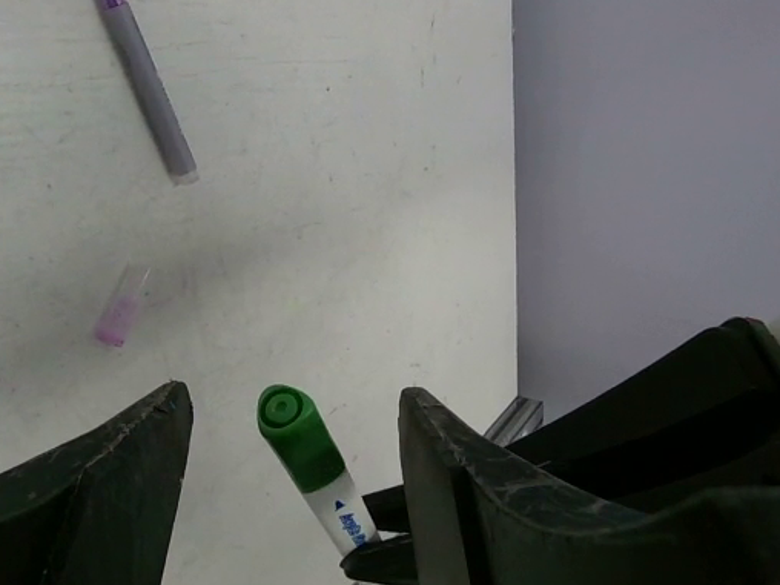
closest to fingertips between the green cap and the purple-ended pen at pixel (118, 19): green cap
